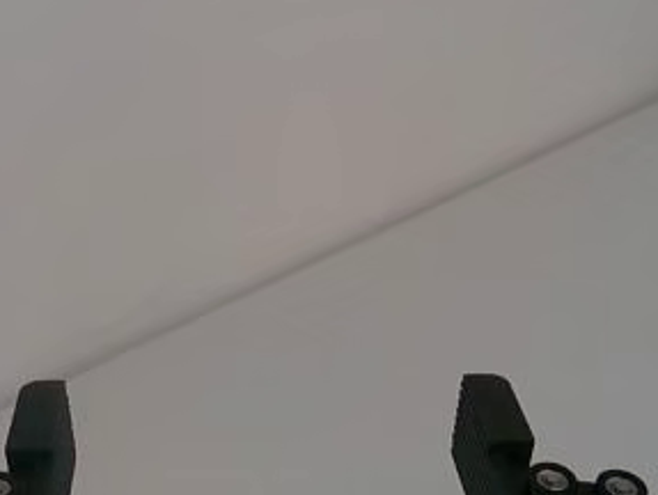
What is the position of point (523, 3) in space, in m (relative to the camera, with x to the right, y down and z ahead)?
(0.120, -0.151, 0.590)

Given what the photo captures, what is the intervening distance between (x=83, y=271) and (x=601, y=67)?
1.291 ft

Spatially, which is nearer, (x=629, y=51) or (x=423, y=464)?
(x=423, y=464)

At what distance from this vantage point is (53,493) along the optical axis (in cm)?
14.8

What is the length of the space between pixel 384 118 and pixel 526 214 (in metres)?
0.101

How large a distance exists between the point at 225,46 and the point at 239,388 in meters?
0.176

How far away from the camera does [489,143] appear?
61.2 cm

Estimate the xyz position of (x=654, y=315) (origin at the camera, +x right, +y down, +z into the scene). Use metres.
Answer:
(0.146, 0.031, 0.422)

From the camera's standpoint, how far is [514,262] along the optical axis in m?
0.495

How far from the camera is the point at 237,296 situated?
52.5cm

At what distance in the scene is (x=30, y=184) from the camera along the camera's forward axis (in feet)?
1.407

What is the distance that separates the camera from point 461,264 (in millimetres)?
506

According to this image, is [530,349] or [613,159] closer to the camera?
[530,349]

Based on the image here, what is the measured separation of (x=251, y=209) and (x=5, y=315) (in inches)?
5.87

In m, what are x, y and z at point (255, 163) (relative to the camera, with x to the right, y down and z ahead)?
(-0.042, -0.046, 0.506)

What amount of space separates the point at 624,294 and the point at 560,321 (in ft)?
0.116

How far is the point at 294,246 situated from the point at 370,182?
0.207 feet

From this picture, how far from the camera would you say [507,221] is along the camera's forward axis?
542 mm

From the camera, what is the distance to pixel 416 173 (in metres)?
0.581

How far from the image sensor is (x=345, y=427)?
0.404 meters
